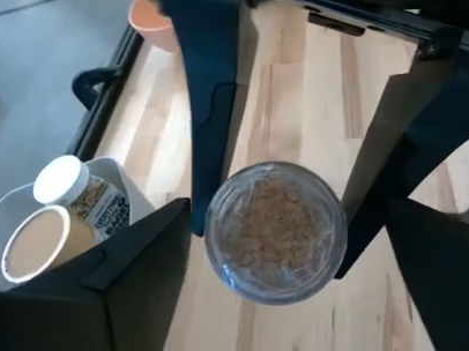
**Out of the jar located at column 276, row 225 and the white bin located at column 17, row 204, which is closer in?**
The jar.

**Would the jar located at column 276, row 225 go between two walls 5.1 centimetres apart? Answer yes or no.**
Yes.

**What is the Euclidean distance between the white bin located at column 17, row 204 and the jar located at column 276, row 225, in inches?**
~14 inches.

